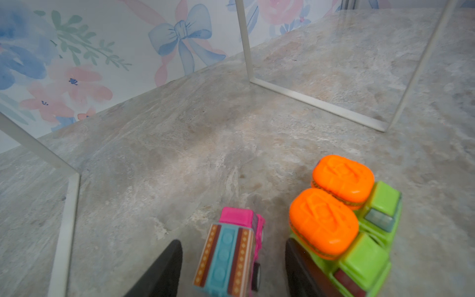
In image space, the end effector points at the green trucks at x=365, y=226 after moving up.
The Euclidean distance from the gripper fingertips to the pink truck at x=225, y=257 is thirteen millimetres.
